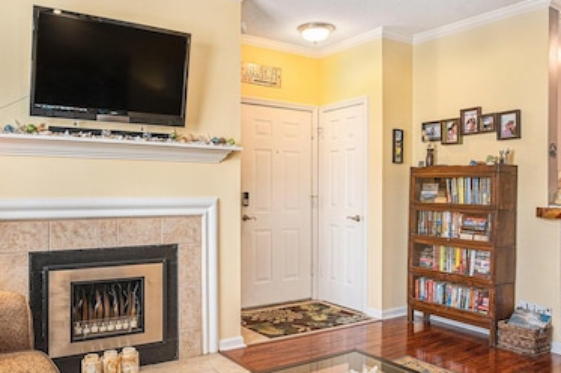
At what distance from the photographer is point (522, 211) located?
4001 mm

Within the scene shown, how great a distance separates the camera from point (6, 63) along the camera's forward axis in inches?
110

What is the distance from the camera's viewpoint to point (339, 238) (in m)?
5.02

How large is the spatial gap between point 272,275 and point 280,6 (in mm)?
2513

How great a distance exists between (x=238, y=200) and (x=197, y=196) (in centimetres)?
34

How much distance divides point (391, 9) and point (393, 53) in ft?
1.99

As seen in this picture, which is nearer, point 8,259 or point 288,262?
point 8,259

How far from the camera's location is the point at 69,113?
9.47 feet

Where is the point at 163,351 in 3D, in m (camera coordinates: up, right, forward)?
(-1.11, -0.79, 3.24)

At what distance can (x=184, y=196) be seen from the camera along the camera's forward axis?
3372 millimetres

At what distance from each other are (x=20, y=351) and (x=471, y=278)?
3226mm

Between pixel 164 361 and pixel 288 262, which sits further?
pixel 288 262

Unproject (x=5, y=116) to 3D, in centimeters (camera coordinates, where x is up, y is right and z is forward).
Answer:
(41, -161, 278)

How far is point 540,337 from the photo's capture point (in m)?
3.60

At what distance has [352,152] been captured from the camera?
15.9 feet

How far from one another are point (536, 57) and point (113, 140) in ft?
10.4

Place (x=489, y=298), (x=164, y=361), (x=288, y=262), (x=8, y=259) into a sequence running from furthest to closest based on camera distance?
(x=288, y=262) → (x=489, y=298) → (x=164, y=361) → (x=8, y=259)

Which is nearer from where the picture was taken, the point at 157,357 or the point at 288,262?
the point at 157,357

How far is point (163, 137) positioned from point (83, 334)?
4.43 ft

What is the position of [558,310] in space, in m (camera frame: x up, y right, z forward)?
(-0.91, 2.02, 3.74)

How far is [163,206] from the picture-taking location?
327 centimetres

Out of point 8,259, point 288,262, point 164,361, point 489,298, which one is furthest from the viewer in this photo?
point 288,262

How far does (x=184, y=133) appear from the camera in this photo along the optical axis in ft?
11.1
